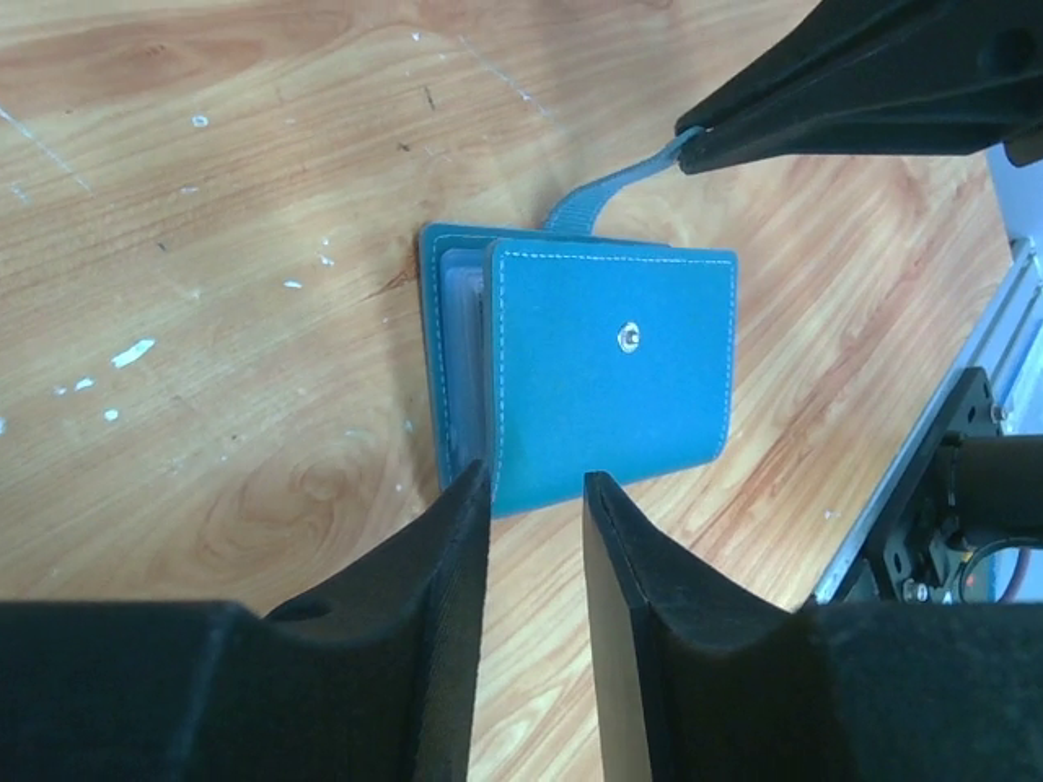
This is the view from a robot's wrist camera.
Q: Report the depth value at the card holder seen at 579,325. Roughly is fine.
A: approx. 7 in
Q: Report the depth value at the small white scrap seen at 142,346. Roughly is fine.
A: approx. 6 in
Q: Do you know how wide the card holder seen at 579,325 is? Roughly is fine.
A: approx. 3 in
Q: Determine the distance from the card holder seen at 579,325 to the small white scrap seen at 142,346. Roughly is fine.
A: approx. 4 in
